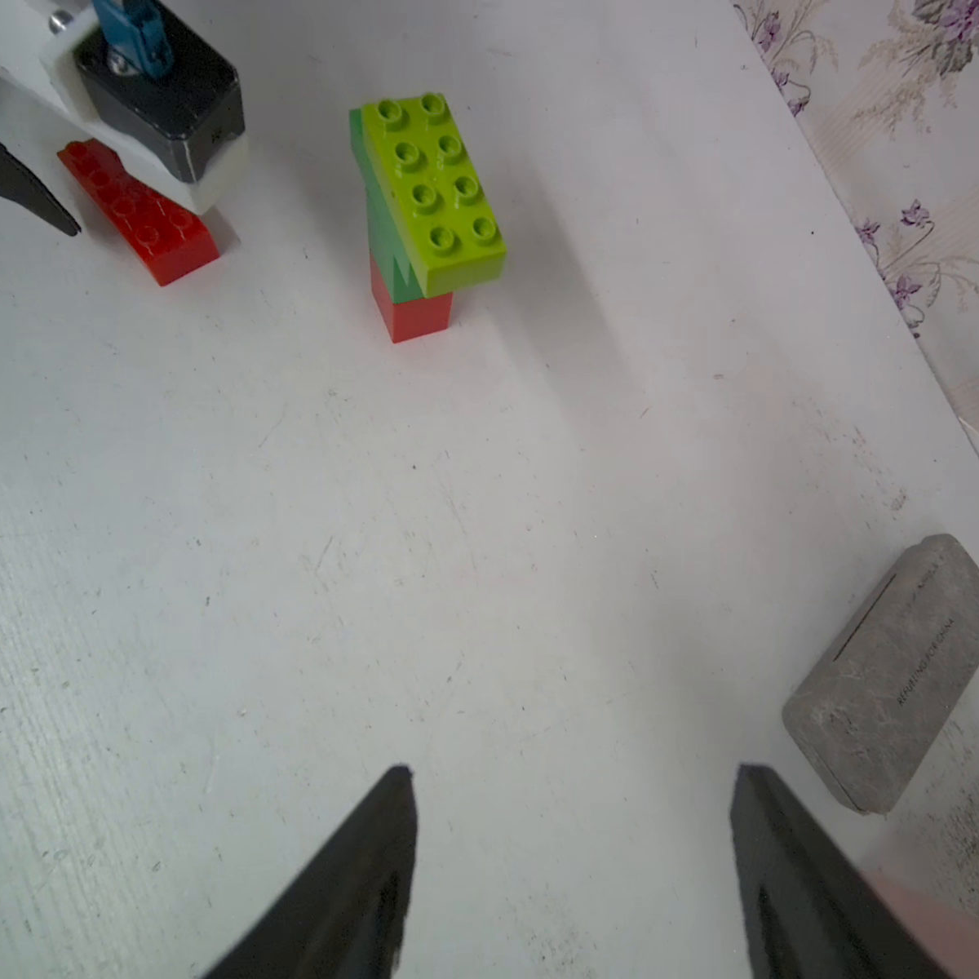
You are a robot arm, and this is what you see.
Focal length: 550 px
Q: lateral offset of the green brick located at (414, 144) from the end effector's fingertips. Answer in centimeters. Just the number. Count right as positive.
-6.0

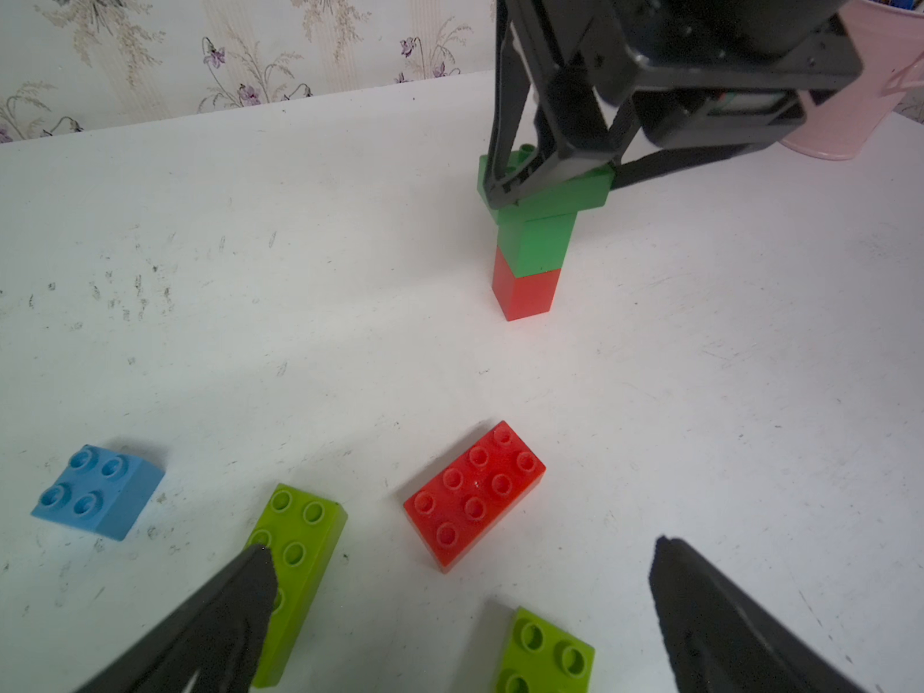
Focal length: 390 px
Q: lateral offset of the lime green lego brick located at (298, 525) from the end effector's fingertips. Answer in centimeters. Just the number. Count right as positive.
-7.3

